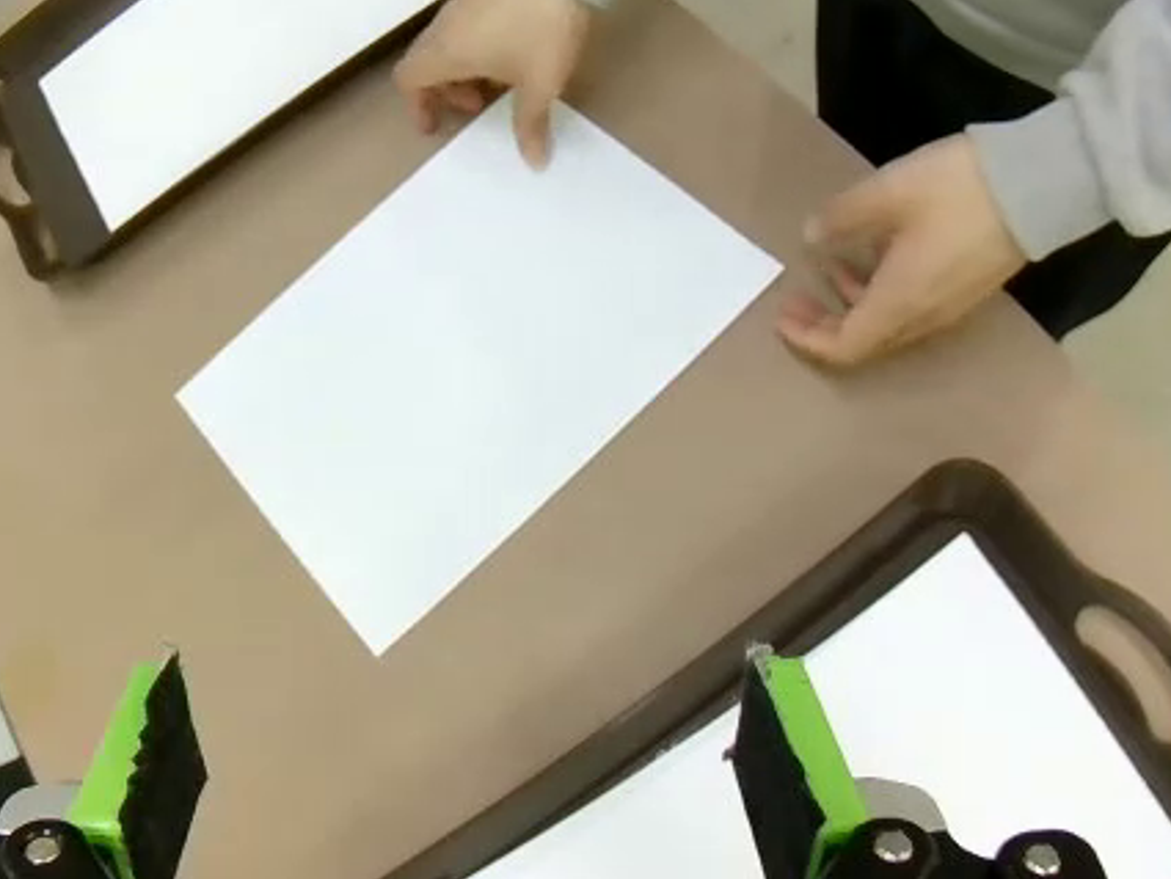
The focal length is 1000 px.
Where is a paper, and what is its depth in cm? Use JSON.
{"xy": [508, 309], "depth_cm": 54.6}
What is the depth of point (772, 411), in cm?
48.5
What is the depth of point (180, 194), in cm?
62.8
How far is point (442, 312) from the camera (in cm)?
55.6
